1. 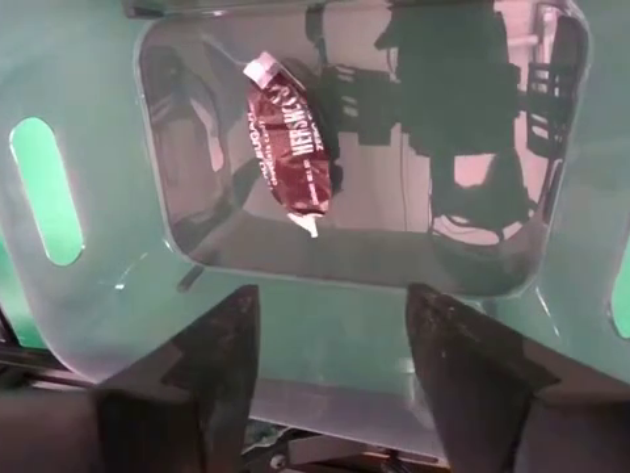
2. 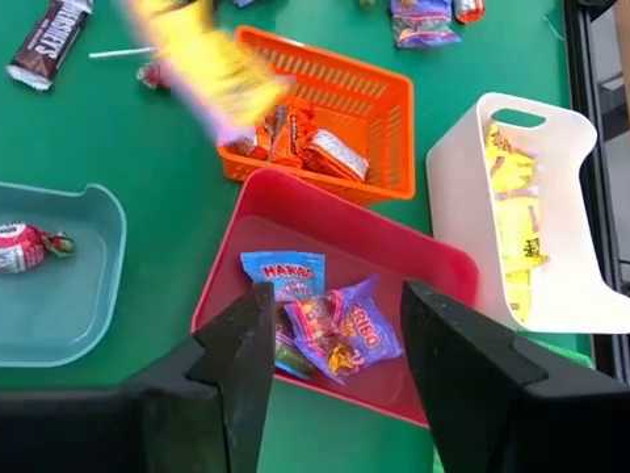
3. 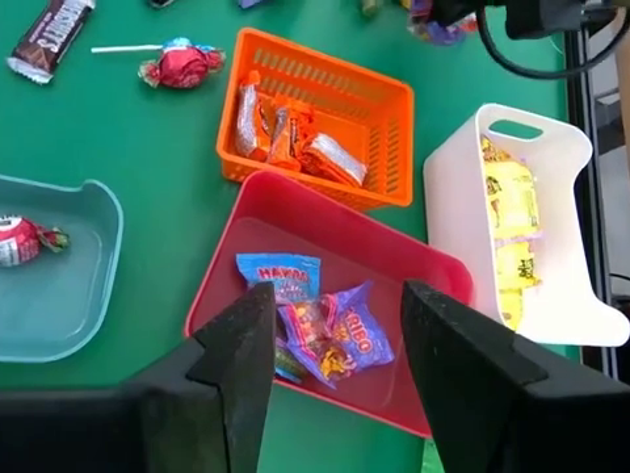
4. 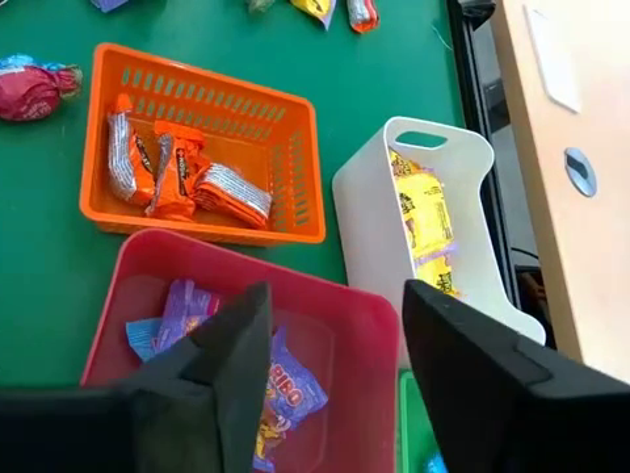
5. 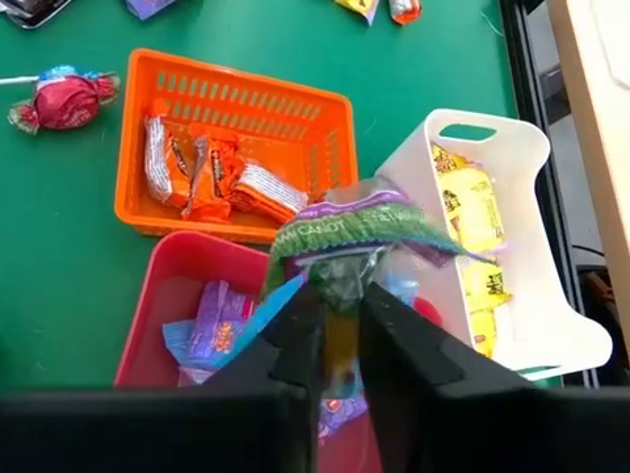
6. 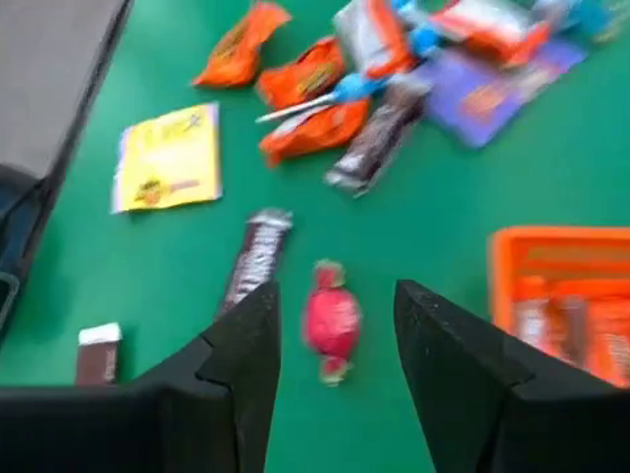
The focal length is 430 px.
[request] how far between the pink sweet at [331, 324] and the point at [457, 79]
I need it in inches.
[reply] The distance is about 7.0 inches.
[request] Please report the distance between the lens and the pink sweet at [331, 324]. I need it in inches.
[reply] Depth: 9.1 inches.
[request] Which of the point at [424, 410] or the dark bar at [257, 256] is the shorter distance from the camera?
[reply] That's the point at [424, 410].
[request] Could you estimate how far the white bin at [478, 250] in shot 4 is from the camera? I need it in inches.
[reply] Approximately 15.7 inches.
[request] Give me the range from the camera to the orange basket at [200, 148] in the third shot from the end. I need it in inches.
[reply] The camera is 12.2 inches from the orange basket at [200, 148] in the third shot from the end.
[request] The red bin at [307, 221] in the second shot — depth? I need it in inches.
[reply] I'd say 12.9 inches.
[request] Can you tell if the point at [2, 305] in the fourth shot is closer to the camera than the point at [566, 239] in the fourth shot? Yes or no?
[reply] Yes.
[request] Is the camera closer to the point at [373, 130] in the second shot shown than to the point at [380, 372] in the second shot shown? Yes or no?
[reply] No.
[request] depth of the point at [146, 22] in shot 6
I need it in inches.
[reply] Approximately 14.7 inches.
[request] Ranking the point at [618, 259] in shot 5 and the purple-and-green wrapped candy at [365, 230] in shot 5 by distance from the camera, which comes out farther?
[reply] The point at [618, 259] in shot 5, by depth.
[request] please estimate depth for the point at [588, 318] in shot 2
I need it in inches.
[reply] About 14.2 inches.
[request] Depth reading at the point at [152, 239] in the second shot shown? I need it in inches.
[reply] Approximately 11.9 inches.
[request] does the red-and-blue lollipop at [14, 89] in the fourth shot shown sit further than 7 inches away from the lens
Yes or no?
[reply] Yes.
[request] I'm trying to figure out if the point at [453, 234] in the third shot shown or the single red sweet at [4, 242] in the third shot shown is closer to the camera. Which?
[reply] The single red sweet at [4, 242] in the third shot shown is in front.
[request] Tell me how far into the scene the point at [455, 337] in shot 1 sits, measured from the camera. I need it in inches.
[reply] Its depth is about 3.2 inches.
